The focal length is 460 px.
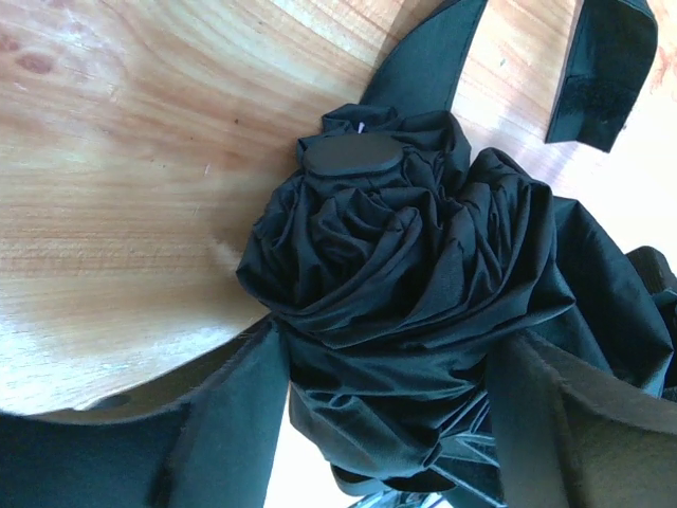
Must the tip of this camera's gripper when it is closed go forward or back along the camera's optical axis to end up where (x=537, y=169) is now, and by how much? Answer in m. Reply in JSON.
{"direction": "forward", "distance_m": 0.061}

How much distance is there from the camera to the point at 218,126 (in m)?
0.099

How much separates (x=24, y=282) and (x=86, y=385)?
0.121 ft

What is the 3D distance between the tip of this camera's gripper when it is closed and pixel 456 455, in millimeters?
55

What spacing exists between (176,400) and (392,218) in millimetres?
57

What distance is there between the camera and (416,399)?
0.122 metres

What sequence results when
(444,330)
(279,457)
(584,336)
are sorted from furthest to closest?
(279,457) > (584,336) > (444,330)

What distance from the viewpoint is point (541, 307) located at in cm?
11.5

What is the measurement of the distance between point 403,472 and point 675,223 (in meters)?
0.490

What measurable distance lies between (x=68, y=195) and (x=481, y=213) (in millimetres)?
86

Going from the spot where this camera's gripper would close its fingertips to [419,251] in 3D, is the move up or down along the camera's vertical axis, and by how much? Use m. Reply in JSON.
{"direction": "up", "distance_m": 0.019}

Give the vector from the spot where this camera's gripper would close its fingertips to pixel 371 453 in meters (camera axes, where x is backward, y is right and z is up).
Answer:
(0.023, -0.006, -0.036)

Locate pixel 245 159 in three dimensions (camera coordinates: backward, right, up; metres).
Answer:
(-0.108, -0.021, 0.022)

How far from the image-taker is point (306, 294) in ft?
0.353

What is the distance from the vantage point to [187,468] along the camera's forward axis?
7.3 centimetres

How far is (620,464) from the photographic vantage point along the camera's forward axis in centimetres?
5.6

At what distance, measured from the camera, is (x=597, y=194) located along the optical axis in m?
0.292

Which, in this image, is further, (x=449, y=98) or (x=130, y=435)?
(x=449, y=98)

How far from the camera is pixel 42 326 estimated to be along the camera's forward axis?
4.02 inches

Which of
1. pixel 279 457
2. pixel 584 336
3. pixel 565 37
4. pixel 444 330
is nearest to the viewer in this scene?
pixel 444 330

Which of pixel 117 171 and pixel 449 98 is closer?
pixel 117 171

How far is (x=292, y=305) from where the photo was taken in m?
0.109

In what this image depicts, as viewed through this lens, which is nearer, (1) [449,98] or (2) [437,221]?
(2) [437,221]

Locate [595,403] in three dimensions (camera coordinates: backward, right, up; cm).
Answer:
(-7.0, 4.2, -2.5)

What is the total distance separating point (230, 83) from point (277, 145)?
2.0 cm

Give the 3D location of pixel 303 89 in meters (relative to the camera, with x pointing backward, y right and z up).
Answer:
(-0.106, -0.008, 0.037)
